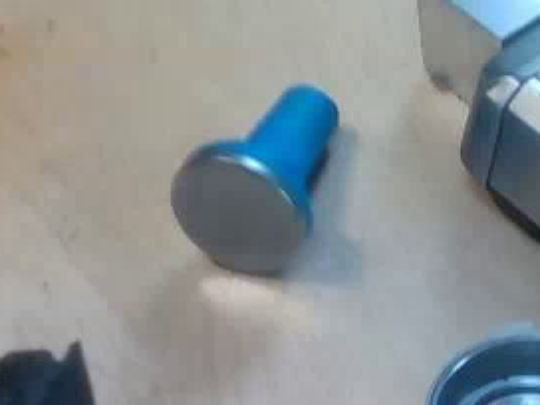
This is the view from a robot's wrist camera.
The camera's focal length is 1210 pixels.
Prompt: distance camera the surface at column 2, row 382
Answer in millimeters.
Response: 101 millimeters.

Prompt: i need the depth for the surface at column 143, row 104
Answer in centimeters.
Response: The depth is 50.8 centimeters.

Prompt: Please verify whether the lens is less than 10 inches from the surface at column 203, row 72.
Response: no

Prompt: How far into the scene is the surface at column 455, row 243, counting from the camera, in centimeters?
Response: Its depth is about 43.5 centimeters.

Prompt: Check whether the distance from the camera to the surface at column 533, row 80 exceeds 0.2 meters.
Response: yes

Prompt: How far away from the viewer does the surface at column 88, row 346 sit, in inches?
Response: About 17.1 inches from the camera.

